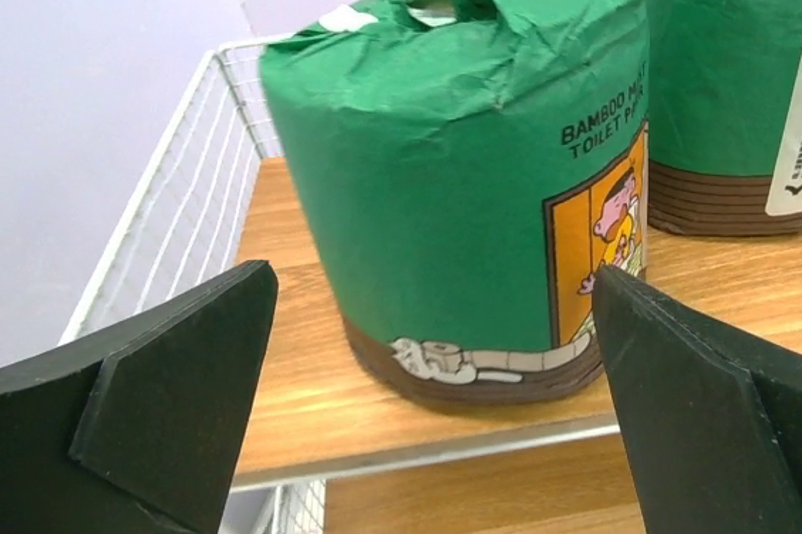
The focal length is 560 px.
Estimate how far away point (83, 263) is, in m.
0.380
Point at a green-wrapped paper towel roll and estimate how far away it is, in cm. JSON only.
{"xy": [460, 114], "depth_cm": 11.9}
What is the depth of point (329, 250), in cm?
16.8
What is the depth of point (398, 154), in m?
0.129
